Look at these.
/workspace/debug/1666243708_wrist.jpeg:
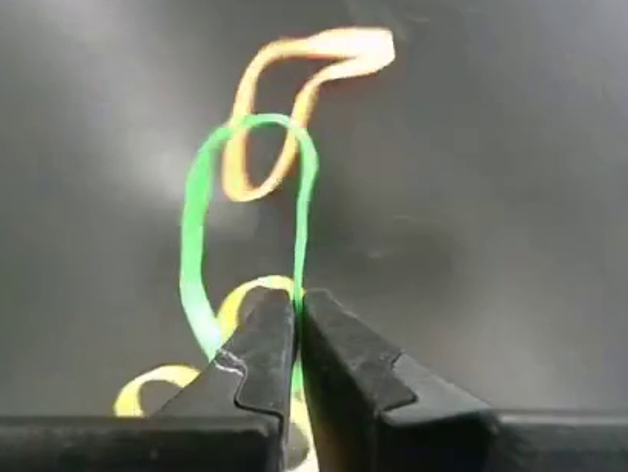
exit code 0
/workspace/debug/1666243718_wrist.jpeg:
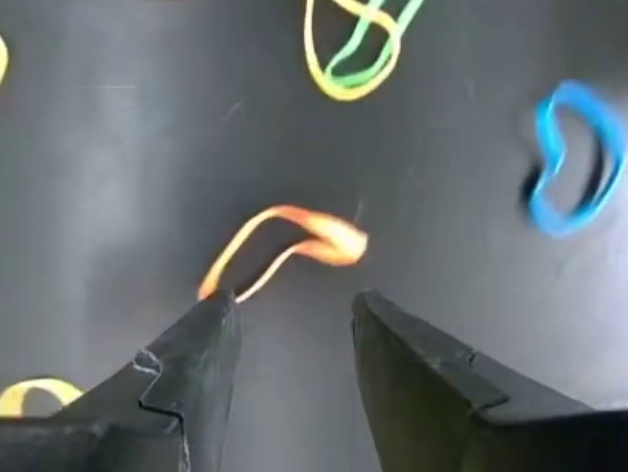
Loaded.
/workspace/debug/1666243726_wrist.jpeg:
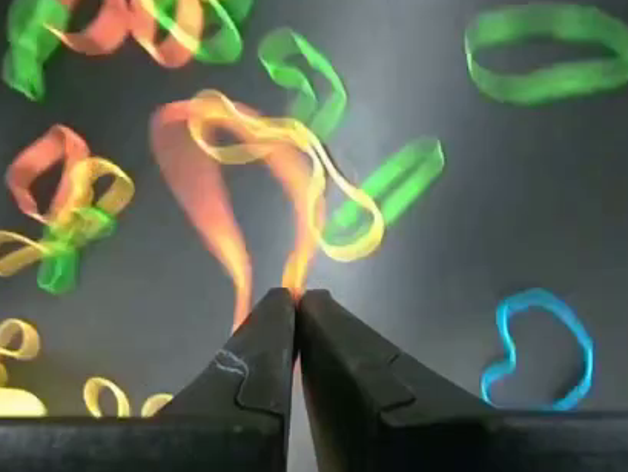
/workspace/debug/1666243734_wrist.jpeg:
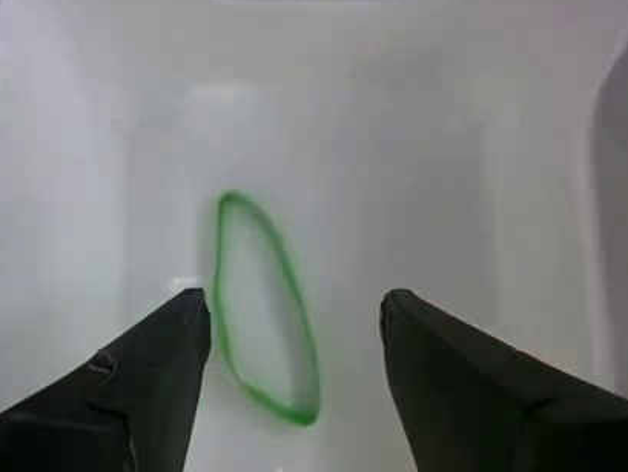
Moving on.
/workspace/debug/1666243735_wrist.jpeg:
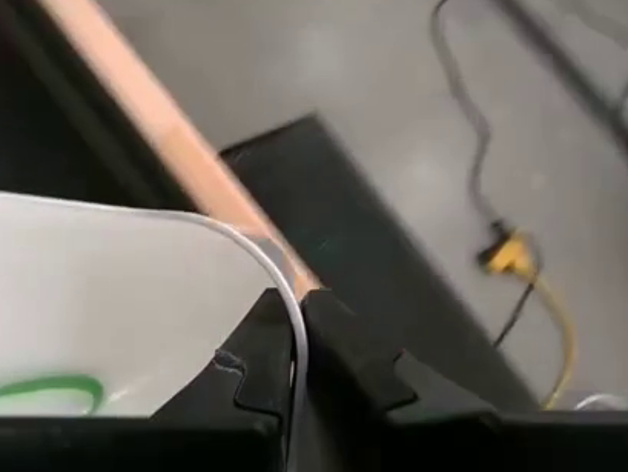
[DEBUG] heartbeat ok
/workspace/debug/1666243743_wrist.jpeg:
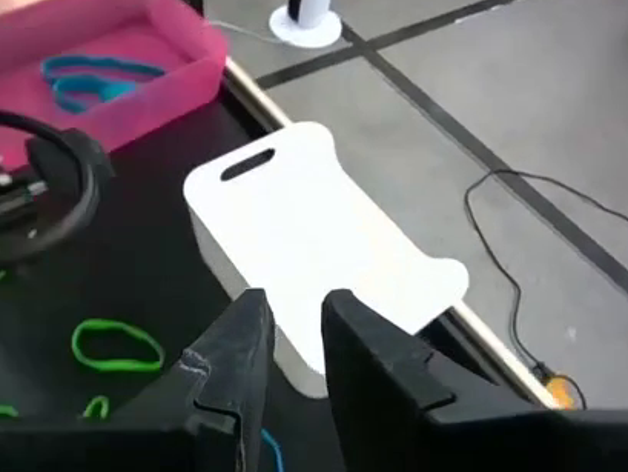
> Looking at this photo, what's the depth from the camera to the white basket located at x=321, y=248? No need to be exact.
approximately 18 in
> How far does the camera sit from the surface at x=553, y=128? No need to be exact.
approximately 76 in
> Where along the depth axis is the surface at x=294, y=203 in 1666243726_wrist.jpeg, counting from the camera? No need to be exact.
approximately 12 in
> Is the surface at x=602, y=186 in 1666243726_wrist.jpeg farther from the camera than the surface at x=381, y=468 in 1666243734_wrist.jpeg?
yes
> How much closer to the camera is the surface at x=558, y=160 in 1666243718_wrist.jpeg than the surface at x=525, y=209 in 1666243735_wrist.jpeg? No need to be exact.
40 in
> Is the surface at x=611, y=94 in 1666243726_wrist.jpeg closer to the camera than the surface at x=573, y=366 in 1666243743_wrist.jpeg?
yes
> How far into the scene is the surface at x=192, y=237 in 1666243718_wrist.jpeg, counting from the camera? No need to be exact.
approximately 8 in
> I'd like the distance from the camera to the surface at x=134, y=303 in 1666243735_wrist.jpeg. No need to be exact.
approximately 7 in
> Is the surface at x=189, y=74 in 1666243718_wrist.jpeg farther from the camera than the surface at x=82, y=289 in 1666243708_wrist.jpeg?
yes
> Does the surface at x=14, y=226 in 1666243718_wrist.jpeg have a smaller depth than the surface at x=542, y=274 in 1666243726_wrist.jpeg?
yes
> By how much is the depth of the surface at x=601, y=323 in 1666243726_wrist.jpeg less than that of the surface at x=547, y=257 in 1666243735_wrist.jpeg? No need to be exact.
38 in
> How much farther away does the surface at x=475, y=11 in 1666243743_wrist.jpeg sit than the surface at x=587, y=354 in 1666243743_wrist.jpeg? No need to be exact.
approximately 35 in
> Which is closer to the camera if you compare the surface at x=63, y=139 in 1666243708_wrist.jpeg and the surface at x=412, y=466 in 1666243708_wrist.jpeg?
the surface at x=412, y=466 in 1666243708_wrist.jpeg
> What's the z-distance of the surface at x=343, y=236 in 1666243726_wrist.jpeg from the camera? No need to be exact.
approximately 11 in
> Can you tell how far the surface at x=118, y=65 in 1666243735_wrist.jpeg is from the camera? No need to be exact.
approximately 9 in
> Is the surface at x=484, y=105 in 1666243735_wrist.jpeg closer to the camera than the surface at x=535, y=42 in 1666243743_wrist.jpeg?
yes
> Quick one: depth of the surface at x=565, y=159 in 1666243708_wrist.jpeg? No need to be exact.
approximately 7 in
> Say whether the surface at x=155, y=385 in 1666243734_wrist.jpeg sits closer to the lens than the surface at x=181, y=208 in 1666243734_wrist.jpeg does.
yes
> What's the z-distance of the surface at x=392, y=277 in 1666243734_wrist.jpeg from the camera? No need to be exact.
approximately 7 in
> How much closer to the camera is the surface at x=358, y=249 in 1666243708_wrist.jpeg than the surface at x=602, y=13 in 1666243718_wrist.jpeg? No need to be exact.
3 in
